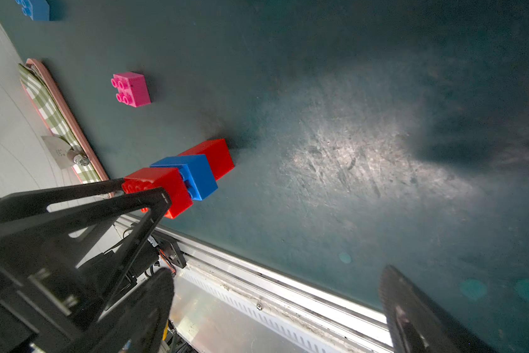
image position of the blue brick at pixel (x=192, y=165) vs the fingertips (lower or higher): Higher.
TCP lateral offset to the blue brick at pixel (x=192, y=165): Left: 6 cm.
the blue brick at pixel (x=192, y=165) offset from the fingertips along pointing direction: 9 cm.
